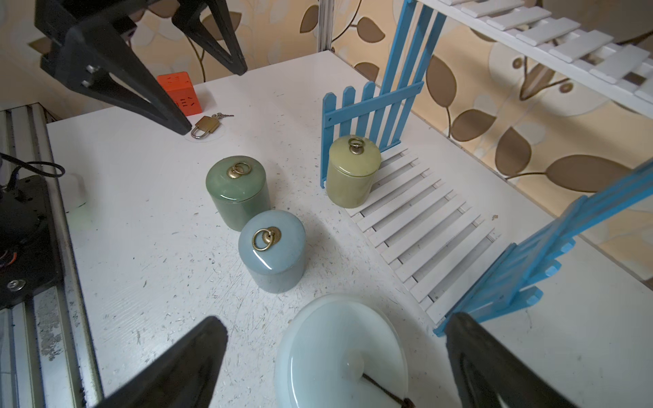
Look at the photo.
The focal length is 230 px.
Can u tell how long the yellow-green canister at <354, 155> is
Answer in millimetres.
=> 110 millimetres.
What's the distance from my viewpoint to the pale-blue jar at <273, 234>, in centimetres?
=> 26.7 centimetres.
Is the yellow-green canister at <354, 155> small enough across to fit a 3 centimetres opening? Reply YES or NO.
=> NO.
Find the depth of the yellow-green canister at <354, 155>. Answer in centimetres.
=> 33.1 centimetres.
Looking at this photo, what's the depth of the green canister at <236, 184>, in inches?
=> 12.2 inches.
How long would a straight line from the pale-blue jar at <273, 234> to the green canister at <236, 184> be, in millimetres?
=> 93 millimetres.
